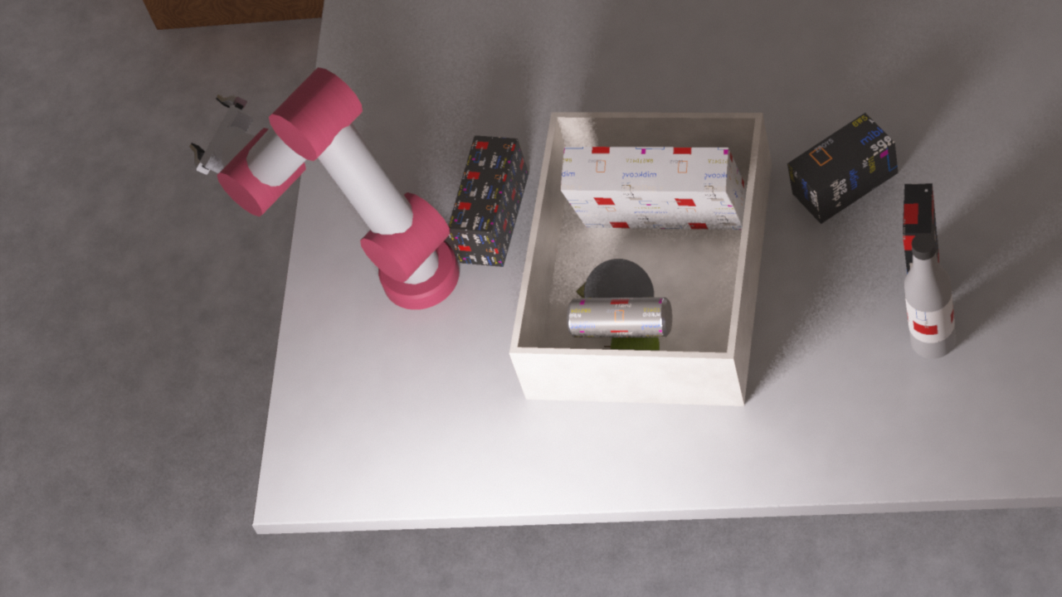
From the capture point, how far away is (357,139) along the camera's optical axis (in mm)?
3340

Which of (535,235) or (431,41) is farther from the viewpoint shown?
(431,41)

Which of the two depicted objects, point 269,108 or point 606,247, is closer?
point 606,247

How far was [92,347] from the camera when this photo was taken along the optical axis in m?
4.750

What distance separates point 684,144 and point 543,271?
0.280m

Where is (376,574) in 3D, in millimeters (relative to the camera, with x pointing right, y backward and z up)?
(-272, -4362, -484)

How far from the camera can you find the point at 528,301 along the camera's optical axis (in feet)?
11.010

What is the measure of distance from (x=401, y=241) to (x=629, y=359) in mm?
373

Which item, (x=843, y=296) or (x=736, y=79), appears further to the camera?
(x=736, y=79)

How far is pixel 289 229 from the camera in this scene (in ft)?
15.803

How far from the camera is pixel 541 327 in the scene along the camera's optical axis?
343.4 cm

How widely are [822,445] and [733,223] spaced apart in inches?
14.34

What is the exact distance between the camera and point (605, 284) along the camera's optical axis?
341.7 centimetres

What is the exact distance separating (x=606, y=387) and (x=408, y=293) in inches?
13.28

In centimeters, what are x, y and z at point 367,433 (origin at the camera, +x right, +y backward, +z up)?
(-22.5, -341.5, -18.5)

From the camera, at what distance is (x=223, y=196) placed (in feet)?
16.048

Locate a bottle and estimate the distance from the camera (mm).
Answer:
(929, 301), 3196 mm

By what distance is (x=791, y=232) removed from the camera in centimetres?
346.5
